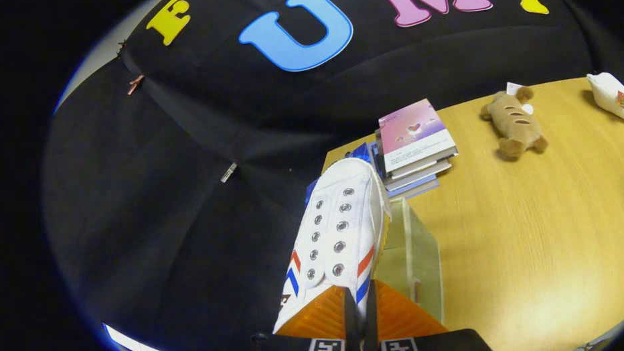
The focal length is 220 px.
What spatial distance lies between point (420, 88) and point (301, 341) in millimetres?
768

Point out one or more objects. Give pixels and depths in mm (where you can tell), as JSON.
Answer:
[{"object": "white shoe", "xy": [337, 225]}, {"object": "table", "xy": [531, 265], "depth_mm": 183}, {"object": "clear storage box", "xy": [414, 252]}]

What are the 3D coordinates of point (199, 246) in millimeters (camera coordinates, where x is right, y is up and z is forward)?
(-479, -306, 773)

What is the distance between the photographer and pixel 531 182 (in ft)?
0.877

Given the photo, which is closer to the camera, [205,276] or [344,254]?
[344,254]

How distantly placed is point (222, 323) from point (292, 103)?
3.345ft

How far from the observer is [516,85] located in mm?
331

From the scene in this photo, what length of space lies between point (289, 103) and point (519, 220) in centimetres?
79.7

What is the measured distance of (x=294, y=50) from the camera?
23.71 inches

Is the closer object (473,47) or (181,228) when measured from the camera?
(473,47)

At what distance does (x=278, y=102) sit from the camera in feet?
2.569

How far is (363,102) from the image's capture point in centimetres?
71.1

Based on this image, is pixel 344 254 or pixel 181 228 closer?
pixel 344 254

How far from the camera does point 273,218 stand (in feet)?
3.493

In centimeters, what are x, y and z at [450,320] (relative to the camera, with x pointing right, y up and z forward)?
(20.9, -27.1, 22.5)

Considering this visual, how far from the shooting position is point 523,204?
0.850 ft

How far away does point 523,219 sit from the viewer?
245 mm

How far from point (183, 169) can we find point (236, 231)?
394mm
